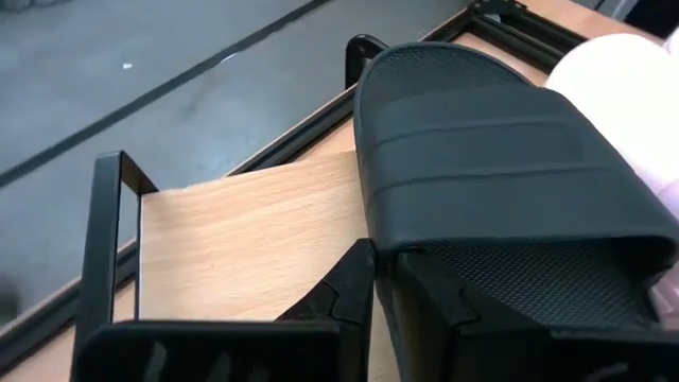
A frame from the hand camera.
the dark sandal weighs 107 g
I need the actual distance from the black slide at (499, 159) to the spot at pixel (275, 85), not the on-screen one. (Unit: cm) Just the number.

160.3

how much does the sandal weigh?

107 g

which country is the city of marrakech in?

morocco

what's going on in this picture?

a black gripper is at a dark slide sandal resting on a light wooden rack with black metal framing, with a grey floor below and something pale pink and white off to the right.

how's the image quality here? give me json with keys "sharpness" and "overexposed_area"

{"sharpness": "a bit soft", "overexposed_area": "the white object on the right"}

